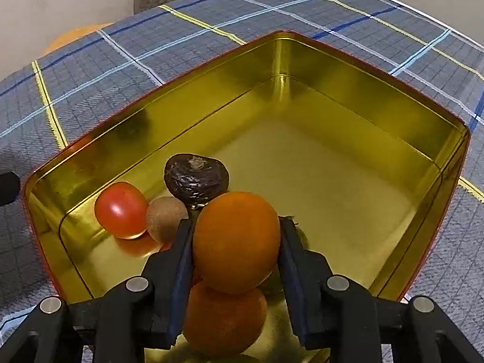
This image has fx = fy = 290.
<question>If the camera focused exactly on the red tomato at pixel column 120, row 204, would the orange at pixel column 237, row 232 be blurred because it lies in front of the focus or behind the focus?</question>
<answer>In front of the focus.</answer>
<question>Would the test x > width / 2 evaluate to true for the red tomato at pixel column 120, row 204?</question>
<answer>No.</answer>
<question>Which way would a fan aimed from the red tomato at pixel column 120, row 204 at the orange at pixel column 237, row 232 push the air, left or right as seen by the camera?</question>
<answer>Right.</answer>
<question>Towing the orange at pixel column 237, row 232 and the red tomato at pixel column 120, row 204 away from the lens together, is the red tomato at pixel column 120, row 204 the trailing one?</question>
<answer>No.</answer>
